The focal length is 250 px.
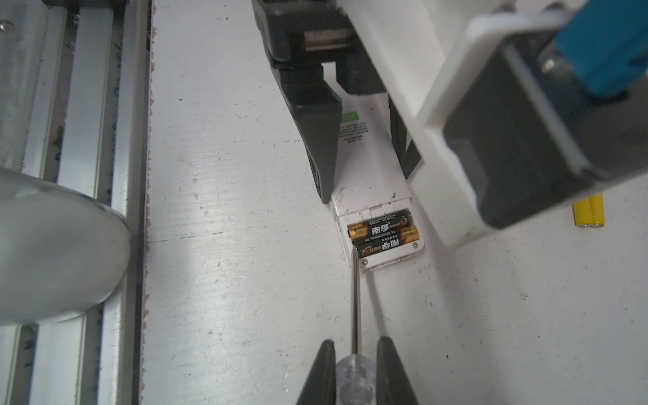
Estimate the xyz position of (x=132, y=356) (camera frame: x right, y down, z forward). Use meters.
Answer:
(-0.107, 0.081, 0.147)

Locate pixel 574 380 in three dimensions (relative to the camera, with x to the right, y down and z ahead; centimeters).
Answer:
(17.1, 11.5, 14.8)

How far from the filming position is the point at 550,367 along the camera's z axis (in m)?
0.151

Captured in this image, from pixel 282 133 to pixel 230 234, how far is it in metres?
0.082

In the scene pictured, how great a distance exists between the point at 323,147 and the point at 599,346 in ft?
0.776

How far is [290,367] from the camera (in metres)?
0.146

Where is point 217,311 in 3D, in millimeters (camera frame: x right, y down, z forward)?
(-63, 62, 155)

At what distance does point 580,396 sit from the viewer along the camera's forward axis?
0.476ft

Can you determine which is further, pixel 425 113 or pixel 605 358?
pixel 605 358

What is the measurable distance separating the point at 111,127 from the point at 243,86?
9.6 centimetres

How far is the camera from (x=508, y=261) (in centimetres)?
17.5

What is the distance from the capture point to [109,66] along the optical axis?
212mm

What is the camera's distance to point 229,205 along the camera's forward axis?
0.178 m

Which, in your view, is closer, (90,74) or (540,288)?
(540,288)

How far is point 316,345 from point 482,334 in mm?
112

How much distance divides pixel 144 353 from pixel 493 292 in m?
0.225

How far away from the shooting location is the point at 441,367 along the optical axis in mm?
148

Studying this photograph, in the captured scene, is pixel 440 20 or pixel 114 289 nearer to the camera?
pixel 440 20

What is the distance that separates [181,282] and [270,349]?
0.067m

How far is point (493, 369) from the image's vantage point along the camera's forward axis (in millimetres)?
149

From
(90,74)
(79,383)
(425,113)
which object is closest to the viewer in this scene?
(425,113)

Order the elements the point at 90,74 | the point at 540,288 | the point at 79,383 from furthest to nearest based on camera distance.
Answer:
the point at 90,74, the point at 540,288, the point at 79,383

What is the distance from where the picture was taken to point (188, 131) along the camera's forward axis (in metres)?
0.195
